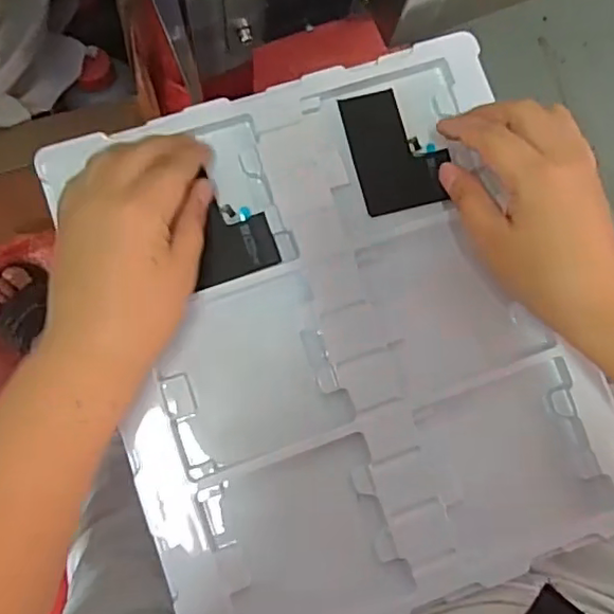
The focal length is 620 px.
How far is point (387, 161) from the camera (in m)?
0.382
